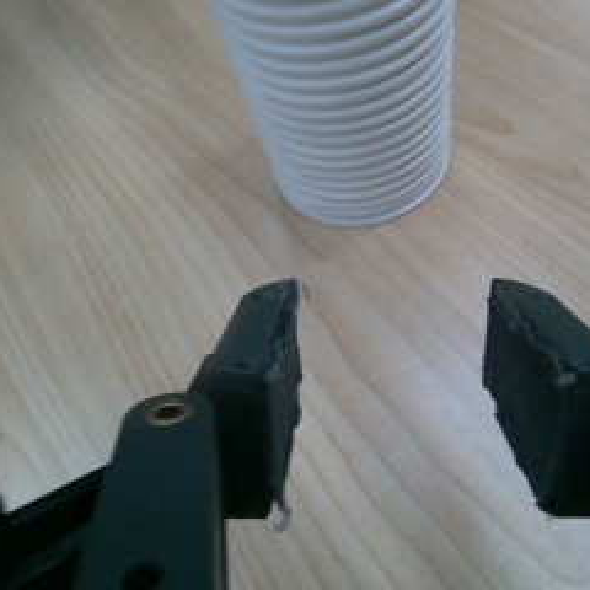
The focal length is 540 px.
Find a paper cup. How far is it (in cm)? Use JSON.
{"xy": [342, 65], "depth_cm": 14.3}
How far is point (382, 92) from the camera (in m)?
0.15
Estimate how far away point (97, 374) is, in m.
0.19
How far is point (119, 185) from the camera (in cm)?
23.2
